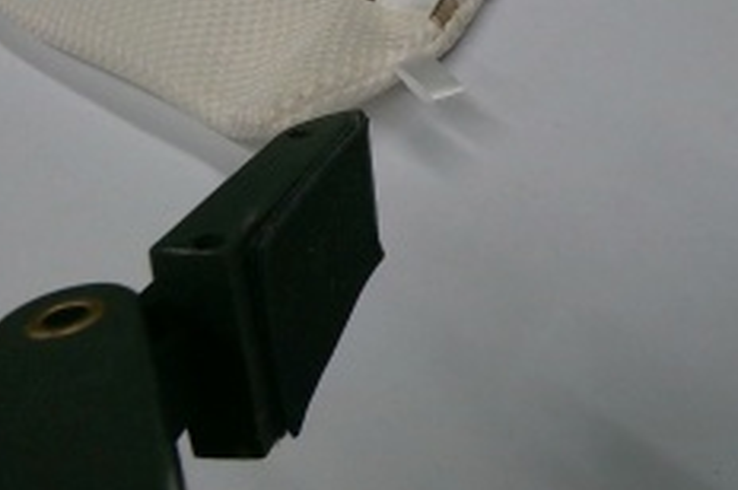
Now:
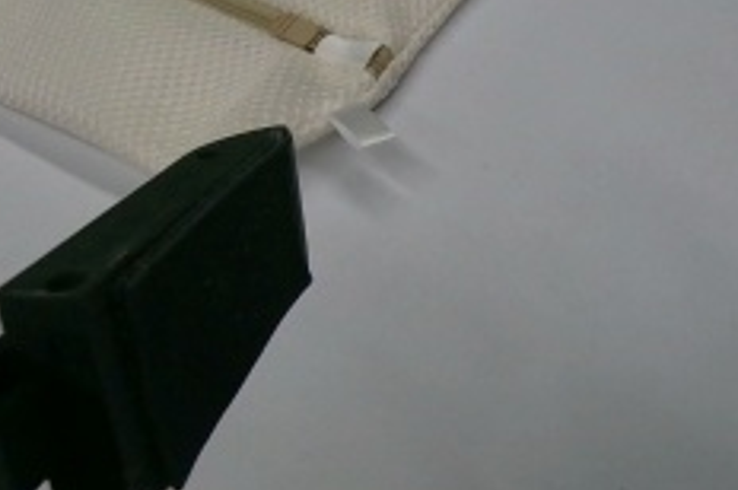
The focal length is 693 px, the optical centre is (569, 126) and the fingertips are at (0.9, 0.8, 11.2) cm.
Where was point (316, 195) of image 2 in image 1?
[384, 152]
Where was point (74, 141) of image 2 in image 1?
[131, 88]
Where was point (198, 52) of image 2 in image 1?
out of view
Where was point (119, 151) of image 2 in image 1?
[179, 100]
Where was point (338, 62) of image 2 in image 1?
[401, 10]
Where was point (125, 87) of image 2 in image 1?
[183, 34]
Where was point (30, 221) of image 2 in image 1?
[90, 168]
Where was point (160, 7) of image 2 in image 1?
out of view
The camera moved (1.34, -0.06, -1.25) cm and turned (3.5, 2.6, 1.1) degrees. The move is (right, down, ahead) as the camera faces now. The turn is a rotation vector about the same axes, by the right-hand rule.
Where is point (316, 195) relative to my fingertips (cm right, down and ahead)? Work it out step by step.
Same point in image 1: (384, 152)
Lens distortion: small
With the camera's turn undone = (384, 152) rotated by (-3.5, -2.6, -1.1) degrees = (350, 199)
Parallax in x = 350 − 316 = 34 px
Pixels from centre = 350 − 569 = -219 px
Depth = (focal length × move right − pixels from centre × move ahead) / parallax = (693 × 1.34 − (-219) × (-1.25)) / 34 = (928.62 − 273.75) / 34 = 654.87 / 34 = 19.3 cm
Right of the camera = (x − centre x) × depth / focal length = (316 − 569) × 19.3 / 693 = -7.0 cm
Down from the camera = (y − centre y) × depth / focal length = (195 − 126) × 19.3 / 693 = 1.9 cm
Offset = (right, down, depth) − fingertips = (-7.0, 1.9, 19.3) − (0.9, 0.8, 11.2) = (-7.9, 1.1, 8.1) cm
Would closing now pinch that exact spot? no
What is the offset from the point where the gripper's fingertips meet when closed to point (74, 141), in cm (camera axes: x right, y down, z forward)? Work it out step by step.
Same point in image 1: (131, 88)
Lens distortion: small, but the parallax is too slight for a reliable depth
Estimated depth ≈ 21.5 cm
Right of the camera = (x − centre x) × depth / focal length = (74 − 569) × 21.5 / 693 = -15.4 cm
Down from the camera = (y − centre y) × depth / focal length = (141 − 126) × 21.5 / 693 = 0.5 cm
Offset = (right, down, depth) − fingertips = (-15.4, 0.5, 21.5) − (0.9, 0.8, 11.2) = (-16.3, -0.3, 10.3) cm
Would closing now pinch that exact spot? no
